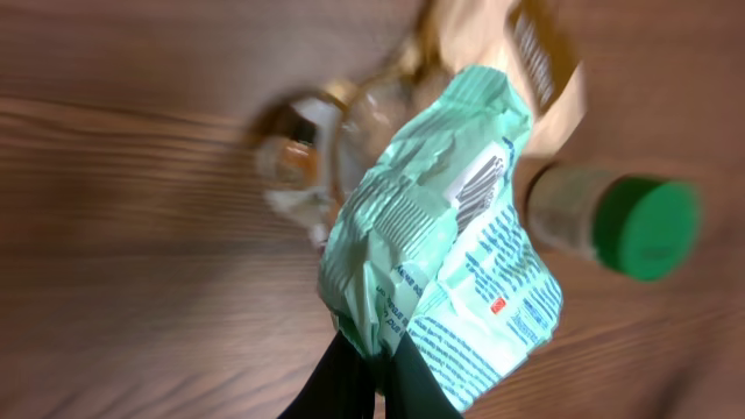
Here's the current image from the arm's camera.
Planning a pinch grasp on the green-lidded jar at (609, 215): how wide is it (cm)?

About 5.9 centimeters, judging by the image.

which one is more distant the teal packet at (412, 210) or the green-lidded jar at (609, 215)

My answer is the green-lidded jar.

